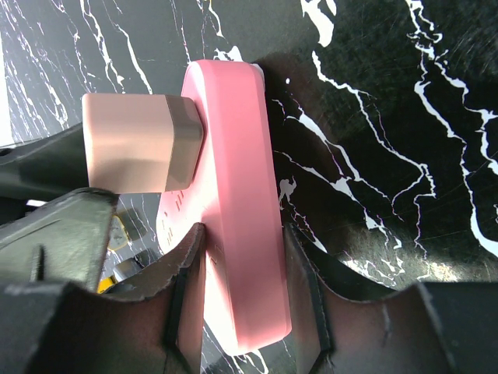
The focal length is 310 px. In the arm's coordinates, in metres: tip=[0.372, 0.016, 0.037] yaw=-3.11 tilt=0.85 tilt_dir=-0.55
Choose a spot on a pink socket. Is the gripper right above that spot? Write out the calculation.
Pink socket: at (230, 196)
Spot straight below the gripper: (287, 207)
Gap right in the picture ~ 0.005 m, after correcting for the viewing angle (in raw pixels, the point is left of the landing spot)
Gap up in the picture ~ 0.025 m
Picture right, in the arm's axes = (cos(yaw), sin(yaw)) = (cos(-3.11), sin(-3.11)) = (-1.000, -0.032)
Picture up, in the arm's axes = (-sin(yaw), cos(yaw)) = (0.032, -1.000)
Move = gap right * picture right + gap up * picture up = 0.005 * (-1.000, -0.032) + 0.025 * (0.032, -1.000) = (-0.004, -0.025) m
New position = tip + move = (0.372, 0.016) + (-0.004, -0.025) = (0.368, -0.009) m
Distance to move = sqrt((-0.004)**2 + (-0.025)**2) = 0.025 m
Lined up (within 0.02 m)? 0.025 >= 0.02, so no
